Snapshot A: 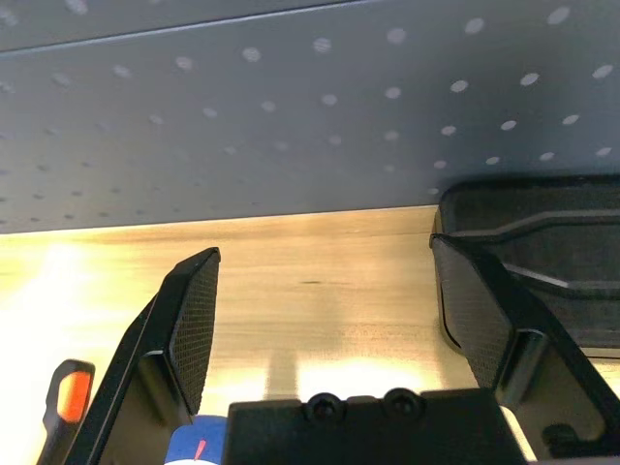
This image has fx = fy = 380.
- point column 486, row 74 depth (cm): 17
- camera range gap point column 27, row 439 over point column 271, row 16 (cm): 6
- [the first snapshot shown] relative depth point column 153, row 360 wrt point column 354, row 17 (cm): -7
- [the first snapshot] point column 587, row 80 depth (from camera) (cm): 18
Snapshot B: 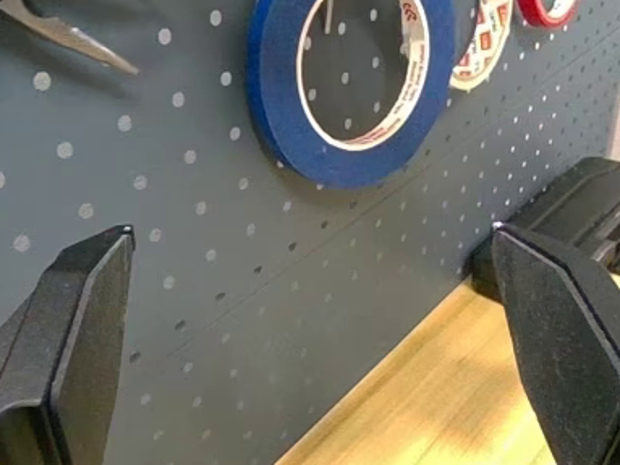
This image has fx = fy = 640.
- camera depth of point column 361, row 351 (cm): 41
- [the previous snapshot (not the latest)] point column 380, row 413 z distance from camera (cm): 6
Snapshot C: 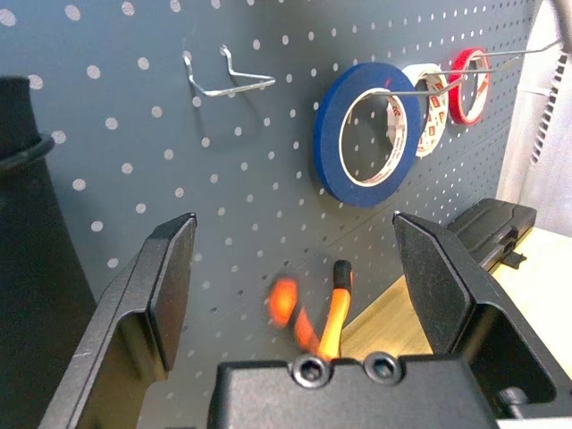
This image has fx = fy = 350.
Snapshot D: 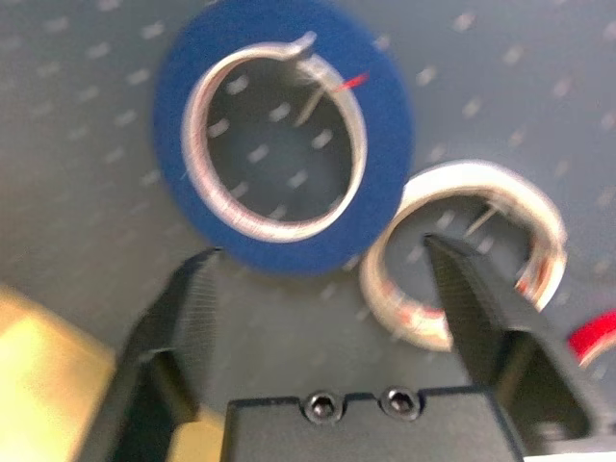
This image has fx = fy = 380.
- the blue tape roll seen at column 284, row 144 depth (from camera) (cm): 22
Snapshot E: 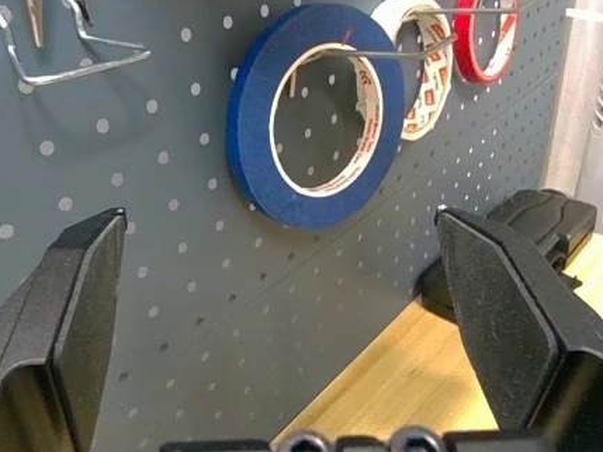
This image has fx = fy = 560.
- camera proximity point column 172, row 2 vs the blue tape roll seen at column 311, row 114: point column 172, row 2
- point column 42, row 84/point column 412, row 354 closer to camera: point column 42, row 84
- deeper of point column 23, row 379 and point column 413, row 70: point column 413, row 70
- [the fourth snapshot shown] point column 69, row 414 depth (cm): 25
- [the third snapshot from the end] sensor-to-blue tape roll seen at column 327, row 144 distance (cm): 26
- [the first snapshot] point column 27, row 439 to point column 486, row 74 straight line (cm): 31
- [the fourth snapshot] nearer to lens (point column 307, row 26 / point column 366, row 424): point column 366, row 424
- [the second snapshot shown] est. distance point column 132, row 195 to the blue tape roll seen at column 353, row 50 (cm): 13
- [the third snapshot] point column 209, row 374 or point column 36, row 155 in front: point column 36, row 155
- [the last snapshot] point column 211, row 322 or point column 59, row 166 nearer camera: point column 59, row 166
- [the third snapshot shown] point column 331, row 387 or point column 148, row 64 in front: point column 331, row 387
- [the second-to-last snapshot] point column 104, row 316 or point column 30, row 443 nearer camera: point column 30, row 443
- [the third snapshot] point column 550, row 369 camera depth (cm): 7
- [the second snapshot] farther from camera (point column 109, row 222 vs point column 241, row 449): point column 241, row 449
